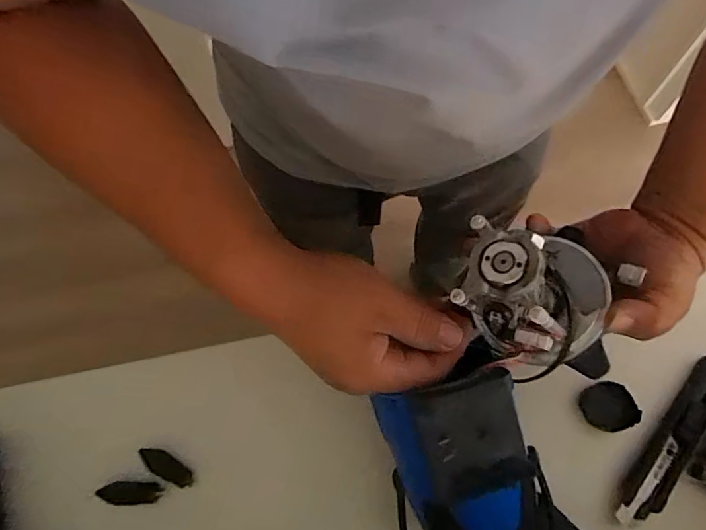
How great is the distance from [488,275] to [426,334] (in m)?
0.055

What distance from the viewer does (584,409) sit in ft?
1.301

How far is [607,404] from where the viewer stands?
39.2 cm

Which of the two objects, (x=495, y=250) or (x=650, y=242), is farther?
(x=650, y=242)

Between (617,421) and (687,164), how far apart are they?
206 mm

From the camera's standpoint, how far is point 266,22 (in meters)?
0.233

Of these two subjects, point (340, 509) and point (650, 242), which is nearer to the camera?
point (650, 242)

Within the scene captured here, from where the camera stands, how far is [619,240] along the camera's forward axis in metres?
0.360

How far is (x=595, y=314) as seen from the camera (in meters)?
0.311

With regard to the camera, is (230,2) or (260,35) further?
(260,35)

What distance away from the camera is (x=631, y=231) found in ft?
1.184

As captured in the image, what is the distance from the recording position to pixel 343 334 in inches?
10.52

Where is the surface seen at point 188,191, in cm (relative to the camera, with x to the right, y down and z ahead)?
(-11.3, -5.0, 32.9)

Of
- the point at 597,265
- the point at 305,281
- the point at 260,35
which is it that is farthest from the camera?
the point at 597,265

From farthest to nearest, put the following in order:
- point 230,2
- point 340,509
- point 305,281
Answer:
point 340,509, point 305,281, point 230,2

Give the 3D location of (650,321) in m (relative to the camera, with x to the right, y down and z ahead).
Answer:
(0.190, 0.036, 0.301)

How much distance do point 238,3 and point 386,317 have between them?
176 millimetres

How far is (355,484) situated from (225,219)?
0.932ft

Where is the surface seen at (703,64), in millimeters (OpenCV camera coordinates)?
(247, -141, 338)

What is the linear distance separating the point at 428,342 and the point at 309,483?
9.51 inches

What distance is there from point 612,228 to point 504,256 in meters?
0.170

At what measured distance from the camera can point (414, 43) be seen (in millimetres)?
247

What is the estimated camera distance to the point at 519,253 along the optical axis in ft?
0.821
